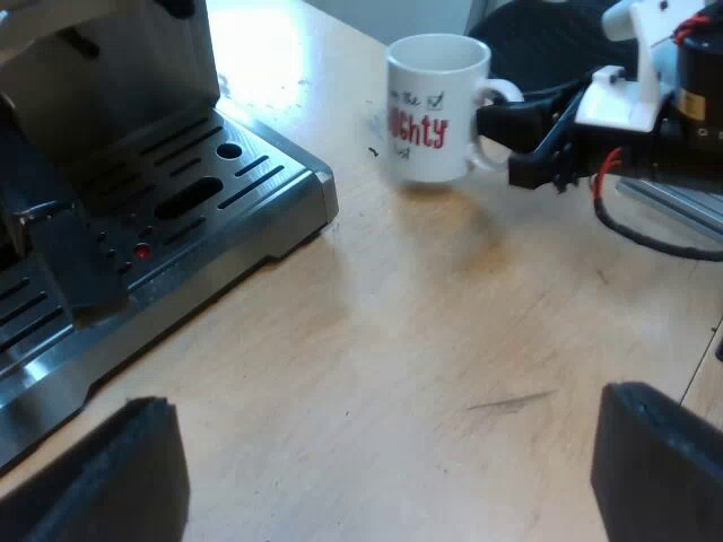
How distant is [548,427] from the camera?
457mm

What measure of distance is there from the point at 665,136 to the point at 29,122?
0.39 m

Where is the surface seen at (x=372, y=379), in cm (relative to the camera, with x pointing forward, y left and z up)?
(46.3, -0.1, -6.2)

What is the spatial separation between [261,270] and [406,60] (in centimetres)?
20.8

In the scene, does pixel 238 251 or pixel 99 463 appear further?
pixel 238 251

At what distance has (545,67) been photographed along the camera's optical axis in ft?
3.96

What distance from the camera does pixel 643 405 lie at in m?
0.10

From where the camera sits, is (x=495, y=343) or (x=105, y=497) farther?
(x=495, y=343)

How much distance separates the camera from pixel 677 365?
1.671 feet

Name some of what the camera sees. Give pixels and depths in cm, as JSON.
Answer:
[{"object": "wooden worktop", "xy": [394, 339], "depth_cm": 48.9}, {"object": "coffee machine", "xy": [114, 102], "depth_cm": 46.8}]

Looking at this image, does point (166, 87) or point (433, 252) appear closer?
point (166, 87)

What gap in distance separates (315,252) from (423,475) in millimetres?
198

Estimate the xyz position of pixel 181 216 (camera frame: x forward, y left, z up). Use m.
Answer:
(0.460, 0.127, 0.048)

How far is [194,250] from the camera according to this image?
1.458ft

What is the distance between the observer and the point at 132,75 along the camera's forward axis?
0.47 metres

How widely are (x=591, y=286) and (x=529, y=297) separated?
0.189 feet

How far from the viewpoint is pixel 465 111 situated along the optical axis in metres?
0.52

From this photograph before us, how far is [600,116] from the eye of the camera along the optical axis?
0.43 m
